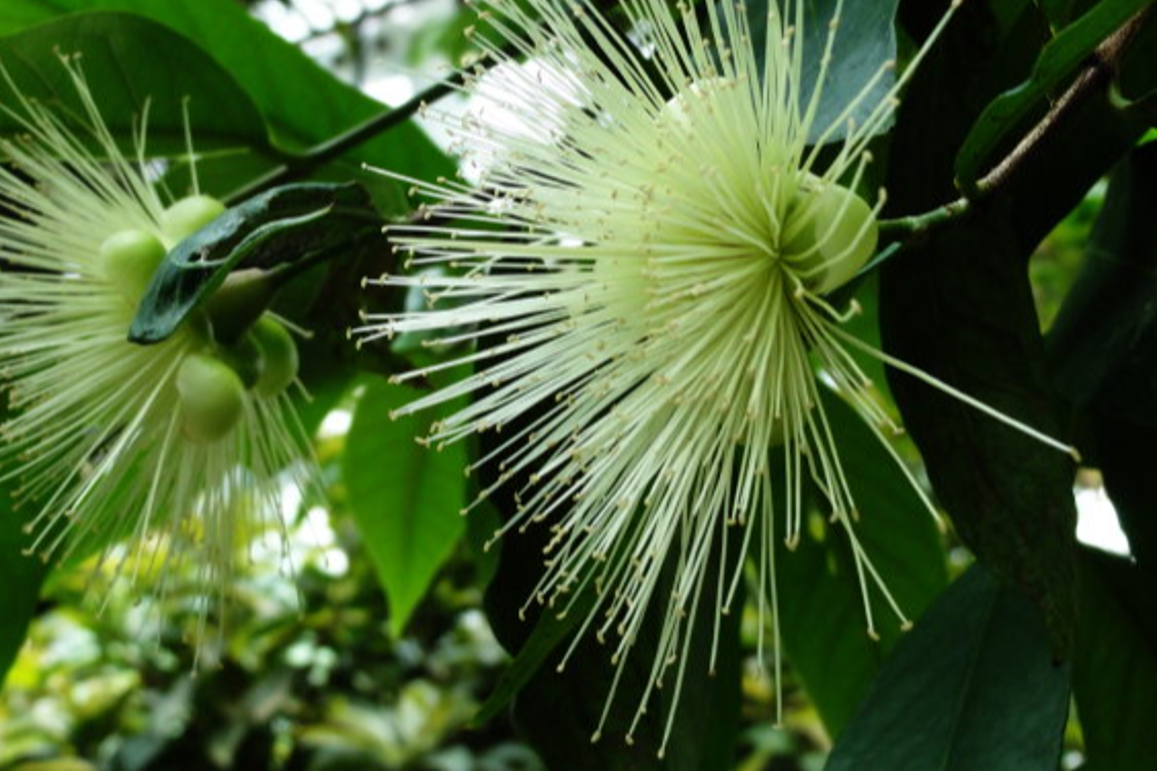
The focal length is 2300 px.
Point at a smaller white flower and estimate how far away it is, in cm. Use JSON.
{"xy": [83, 366], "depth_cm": 29.3}
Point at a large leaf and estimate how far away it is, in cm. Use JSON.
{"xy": [973, 341], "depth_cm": 24.2}
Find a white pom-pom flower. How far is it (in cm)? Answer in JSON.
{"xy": [649, 279], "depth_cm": 25.0}
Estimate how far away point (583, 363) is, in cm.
25.5
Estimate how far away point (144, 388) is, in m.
0.29
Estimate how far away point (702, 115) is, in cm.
25.3
